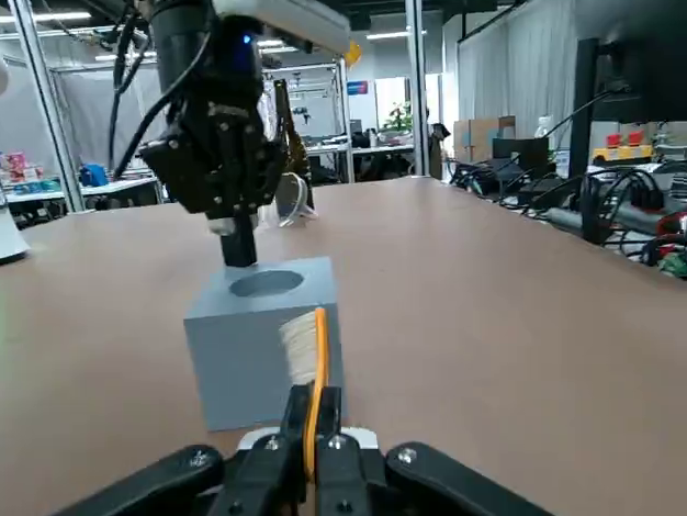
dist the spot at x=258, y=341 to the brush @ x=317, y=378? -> The distance is about 10.3 cm.
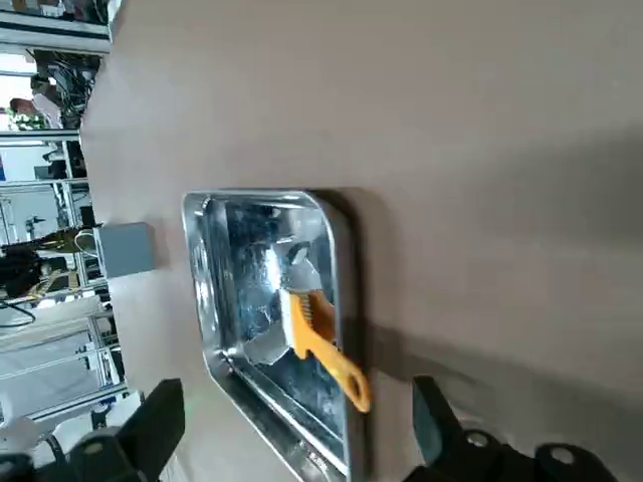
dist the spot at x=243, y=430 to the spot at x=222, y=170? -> The distance is about 28.6 cm.
